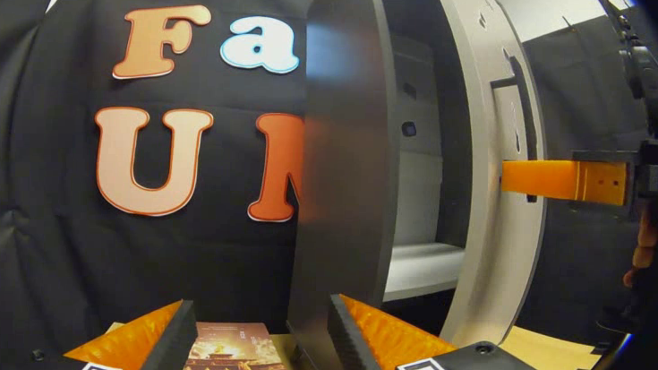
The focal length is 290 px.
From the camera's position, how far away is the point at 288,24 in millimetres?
757

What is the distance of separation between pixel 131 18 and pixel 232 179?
2.097ft

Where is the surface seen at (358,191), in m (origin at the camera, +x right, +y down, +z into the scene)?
(0.038, 0.009, 0.369)

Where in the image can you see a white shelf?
(421, 262)

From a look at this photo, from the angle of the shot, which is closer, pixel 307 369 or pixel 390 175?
pixel 390 175

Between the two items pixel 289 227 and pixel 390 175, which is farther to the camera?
pixel 289 227

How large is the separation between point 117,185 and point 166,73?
1.180 feet

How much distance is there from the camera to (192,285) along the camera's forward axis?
62.7 cm

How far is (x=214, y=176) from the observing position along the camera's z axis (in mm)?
650

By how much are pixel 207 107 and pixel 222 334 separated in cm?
60.4

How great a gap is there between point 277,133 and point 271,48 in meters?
0.298

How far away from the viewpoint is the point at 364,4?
0.340m

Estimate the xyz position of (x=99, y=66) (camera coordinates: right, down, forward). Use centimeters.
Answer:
(-60.1, -37.1, 53.9)

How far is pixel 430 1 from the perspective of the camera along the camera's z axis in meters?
0.469

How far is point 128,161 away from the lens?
57.5 centimetres

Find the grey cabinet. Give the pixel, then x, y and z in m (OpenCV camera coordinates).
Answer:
(338, 160), at (0.015, -0.041, 0.437)

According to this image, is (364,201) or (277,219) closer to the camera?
(364,201)

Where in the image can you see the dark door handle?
[523, 106]

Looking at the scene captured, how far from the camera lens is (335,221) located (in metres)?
0.429

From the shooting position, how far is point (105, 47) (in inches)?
21.31
